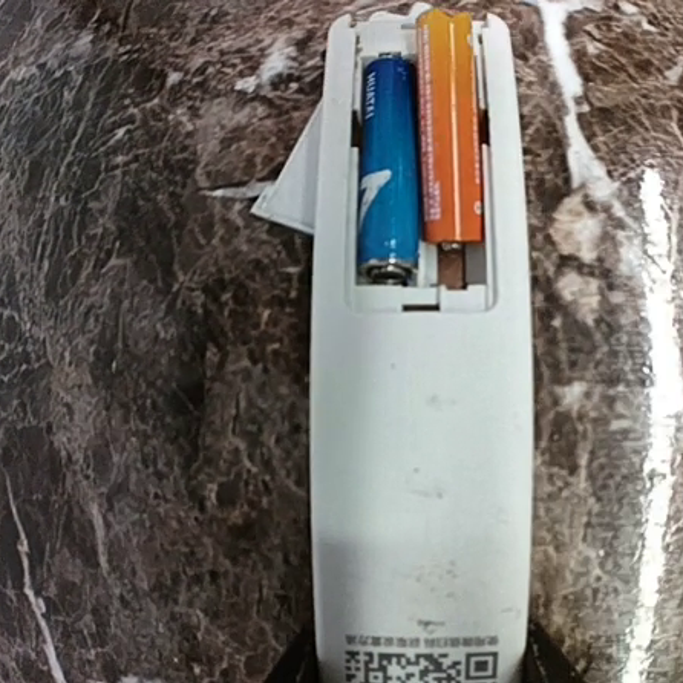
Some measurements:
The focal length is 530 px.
Which item is farther from the fingertips of the robot's gripper, the remote control or the orange battery near <450, 129>?
orange battery
i want the remote control near <421, 461> where the blue battery near <388, 170> is. how far left/right, up/down and forward/back in camera terms? Give it in inches. Roughly is fine.
left 0, up 2, forward 0
